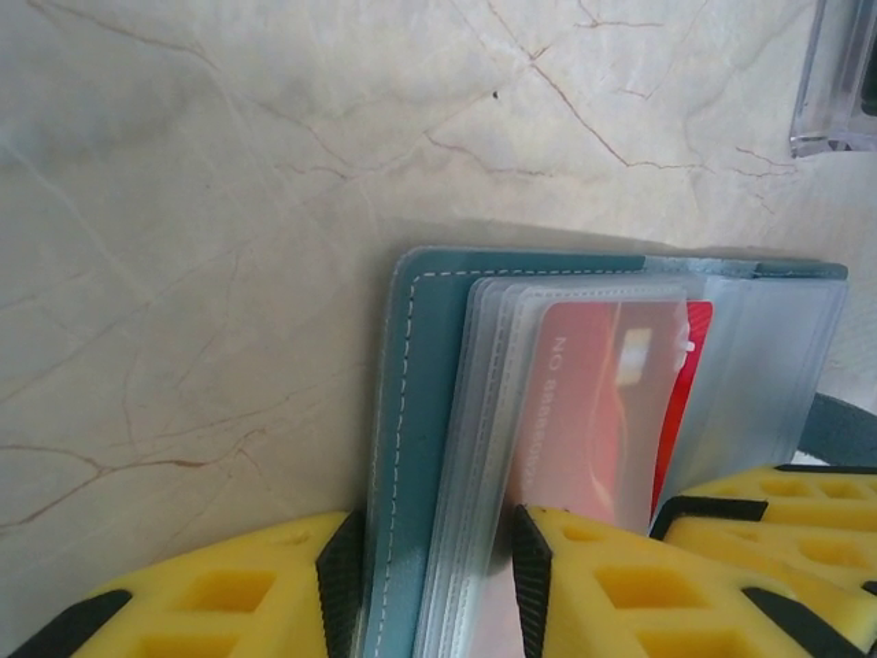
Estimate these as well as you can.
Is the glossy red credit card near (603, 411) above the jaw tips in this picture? Yes.
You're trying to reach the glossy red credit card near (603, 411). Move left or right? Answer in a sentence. In the photo, the glossy red credit card near (603, 411) is found to the right of the gripper.
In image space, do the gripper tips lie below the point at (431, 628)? No.
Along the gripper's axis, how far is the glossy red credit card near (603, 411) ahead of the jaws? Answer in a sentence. Ignoring sideways offset, the glossy red credit card near (603, 411) is ahead of the fingertips along the approach axis by 0.5 in.
